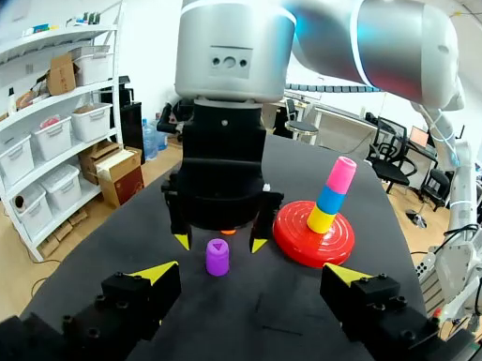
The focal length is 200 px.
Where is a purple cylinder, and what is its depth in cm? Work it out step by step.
Pixel: (218, 257)
Opposite edges: (205, 257), (230, 257)
Span in pixels = 230 − 205 = 25 px
Real span ≈ 3.9 cm
Depth = focal length × real span ÷ span in pixels = 200 × 3.9 ÷ 25 = 31.2 cm
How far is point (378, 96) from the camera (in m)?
2.304
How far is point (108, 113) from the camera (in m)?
1.153
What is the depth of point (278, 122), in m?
2.585
